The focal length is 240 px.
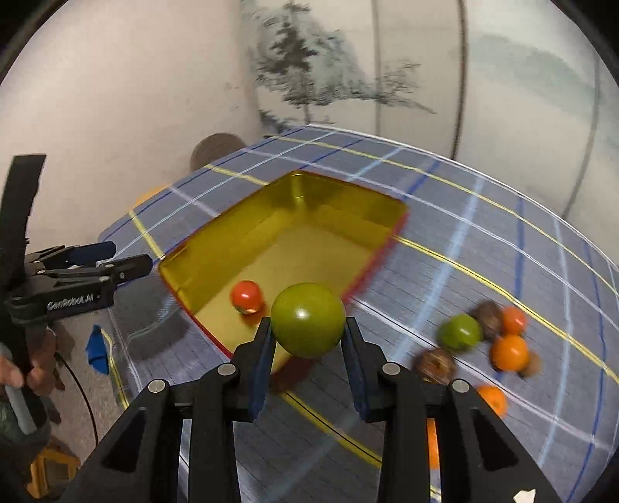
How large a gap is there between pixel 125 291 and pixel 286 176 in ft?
0.92

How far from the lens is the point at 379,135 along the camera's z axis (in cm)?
106.1

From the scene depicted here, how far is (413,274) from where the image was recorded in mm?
243

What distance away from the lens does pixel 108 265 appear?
0.13m

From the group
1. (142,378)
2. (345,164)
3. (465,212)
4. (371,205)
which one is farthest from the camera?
(345,164)

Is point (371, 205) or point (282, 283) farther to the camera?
point (371, 205)

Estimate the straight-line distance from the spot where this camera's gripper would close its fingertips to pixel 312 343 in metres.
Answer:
0.03

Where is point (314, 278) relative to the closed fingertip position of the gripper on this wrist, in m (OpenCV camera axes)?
(0.006, -0.021, 0.122)

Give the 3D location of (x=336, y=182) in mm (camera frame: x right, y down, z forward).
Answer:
(38, -106, 300)

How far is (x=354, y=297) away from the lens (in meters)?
0.23

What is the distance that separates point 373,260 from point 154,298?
0.834 ft

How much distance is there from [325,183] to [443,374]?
0.27 meters

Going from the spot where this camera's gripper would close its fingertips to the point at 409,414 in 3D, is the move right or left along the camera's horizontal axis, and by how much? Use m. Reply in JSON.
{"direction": "right", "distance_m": 0.027}

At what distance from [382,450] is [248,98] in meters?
2.00

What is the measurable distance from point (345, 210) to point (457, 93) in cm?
71.7

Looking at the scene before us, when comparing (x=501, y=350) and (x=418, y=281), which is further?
(x=418, y=281)

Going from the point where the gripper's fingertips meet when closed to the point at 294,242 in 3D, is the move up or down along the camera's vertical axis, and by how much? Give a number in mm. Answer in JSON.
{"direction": "up", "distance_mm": 61}

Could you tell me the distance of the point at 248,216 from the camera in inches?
11.82

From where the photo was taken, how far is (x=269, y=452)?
0.14m

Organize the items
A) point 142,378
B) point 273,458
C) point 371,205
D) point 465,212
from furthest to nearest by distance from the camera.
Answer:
point 465,212 → point 371,205 → point 142,378 → point 273,458

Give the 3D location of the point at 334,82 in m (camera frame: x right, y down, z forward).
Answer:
(0.143, -0.979, 1.010)

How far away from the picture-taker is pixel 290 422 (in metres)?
0.15

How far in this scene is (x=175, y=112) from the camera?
1.17 meters

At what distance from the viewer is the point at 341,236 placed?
0.29 meters

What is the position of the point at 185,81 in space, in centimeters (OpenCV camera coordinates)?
(-81.2, -121.2, 108.2)

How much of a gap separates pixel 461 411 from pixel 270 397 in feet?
0.51
